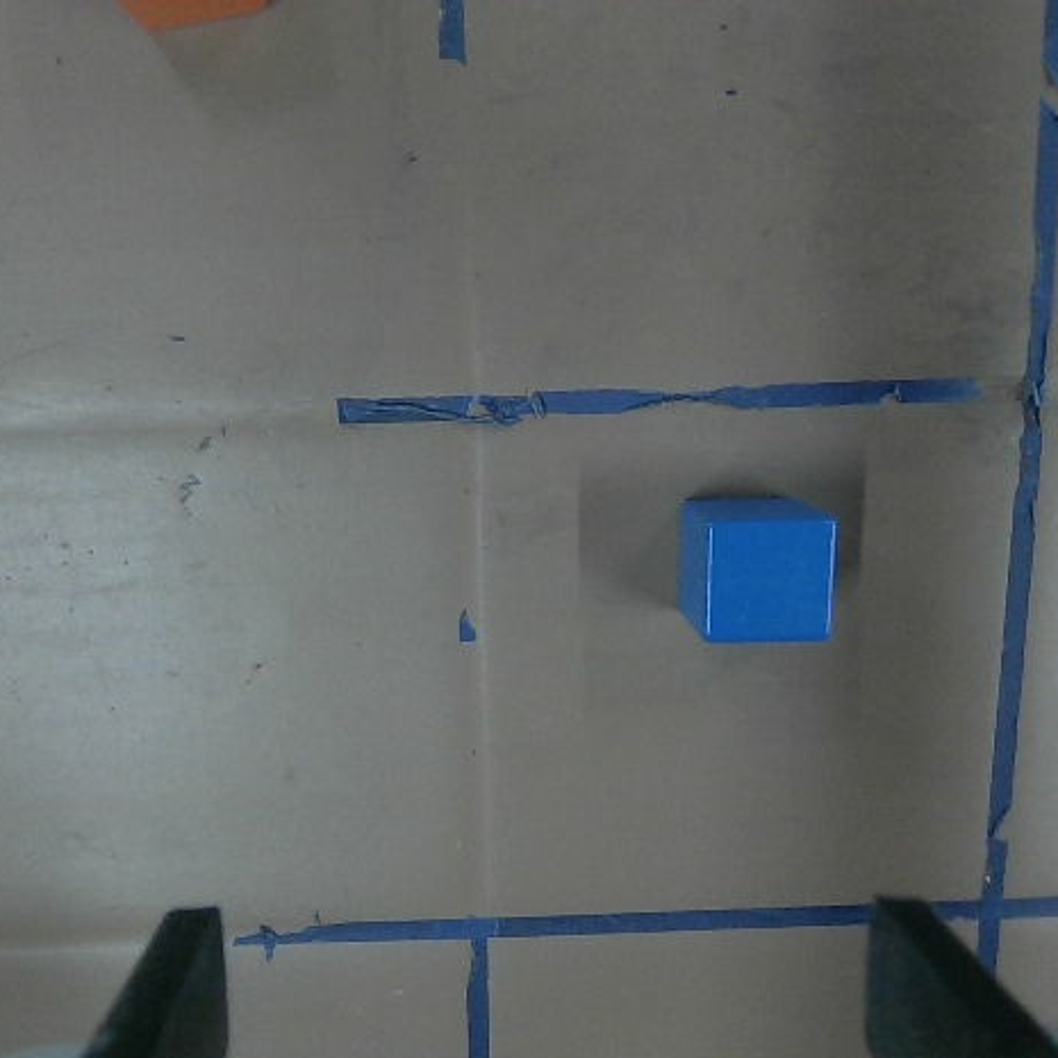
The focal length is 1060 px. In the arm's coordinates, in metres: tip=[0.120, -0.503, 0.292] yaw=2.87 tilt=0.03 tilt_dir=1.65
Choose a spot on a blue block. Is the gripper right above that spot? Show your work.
Blue block: pixel (758, 556)
Going straight down, the gripper lands at: (484, 585)
Error right in the picture ≈ 0.103 m
Error up in the picture ≈ 0.018 m
Picture right, in the arm's axes = (cos(yaw), sin(yaw)) = (cos(2.87), sin(2.87)) = (-0.963, 0.268)
Picture up, in the arm's axes = (-sin(yaw), cos(yaw)) = (-0.268, -0.963)
Move = error right · picture right + error up · picture up = 0.103 · (-0.963, 0.268) + 0.018 · (-0.268, -0.963) = (-0.104, 0.010) m
Target = tip + move = (0.120, -0.503) + (-0.104, 0.010) = (0.016, -0.493) m
Distance to move = √((-0.104)² + 0.010²) = 0.104 m
Lined up (within 0.02 m)? 0.104 ≥ 0.02, so no
